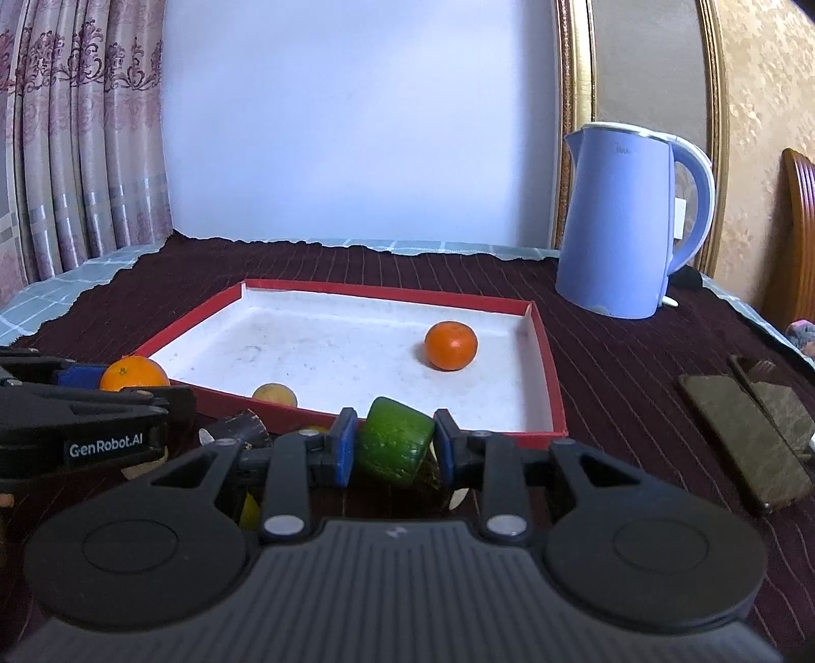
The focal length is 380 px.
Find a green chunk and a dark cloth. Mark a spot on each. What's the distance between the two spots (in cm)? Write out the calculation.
Green chunk: pixel (395, 436), depth ≈ 12.1 cm
Dark cloth: pixel (618, 369), depth ≈ 29.4 cm
Gap across the image ≈ 19.8 cm
Depth gap = 29.4 - 12.1 = 17.3 cm
Straight-line distance = sqrt(gap across the image^2 + depth gap^2) = sqrt(19.8^2 + 17.3^2) = 26.3 cm
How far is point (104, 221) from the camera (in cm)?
83.8
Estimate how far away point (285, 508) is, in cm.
6.1
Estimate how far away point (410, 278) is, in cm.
50.2
